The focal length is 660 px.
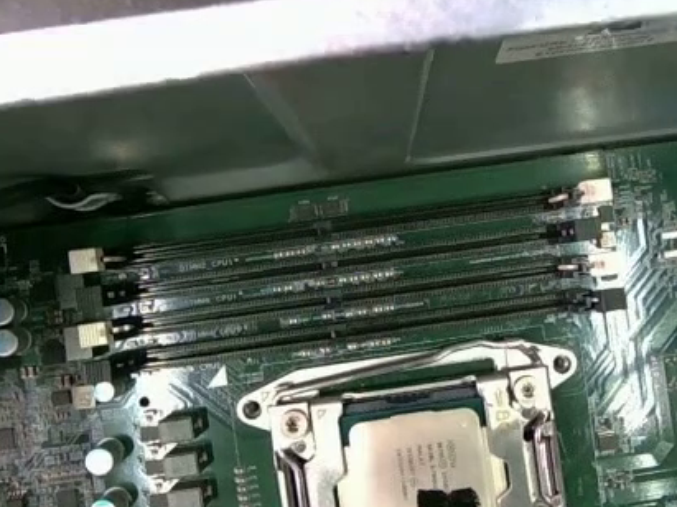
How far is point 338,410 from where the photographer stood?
0.191m

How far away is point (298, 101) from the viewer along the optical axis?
0.371ft

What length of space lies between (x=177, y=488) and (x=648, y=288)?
0.152 meters

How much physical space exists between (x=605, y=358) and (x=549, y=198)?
52 mm

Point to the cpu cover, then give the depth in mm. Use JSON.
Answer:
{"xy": [302, 483], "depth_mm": 193}

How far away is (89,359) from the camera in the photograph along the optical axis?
19.3 centimetres

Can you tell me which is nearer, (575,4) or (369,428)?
(575,4)

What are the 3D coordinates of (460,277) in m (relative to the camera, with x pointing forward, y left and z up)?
(0.193, -0.037, -0.007)

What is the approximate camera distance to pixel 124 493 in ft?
0.658

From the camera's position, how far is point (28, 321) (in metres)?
0.204

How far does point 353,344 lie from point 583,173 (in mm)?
87

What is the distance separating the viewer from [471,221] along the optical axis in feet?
0.634

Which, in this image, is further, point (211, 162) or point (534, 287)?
point (534, 287)

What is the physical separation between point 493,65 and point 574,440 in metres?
0.136

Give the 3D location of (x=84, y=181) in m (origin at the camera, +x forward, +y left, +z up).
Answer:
(0.175, 0.065, 0.018)

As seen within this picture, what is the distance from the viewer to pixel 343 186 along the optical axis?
197 millimetres

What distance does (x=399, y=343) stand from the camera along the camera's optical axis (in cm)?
19.4

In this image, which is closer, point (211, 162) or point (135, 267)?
point (211, 162)
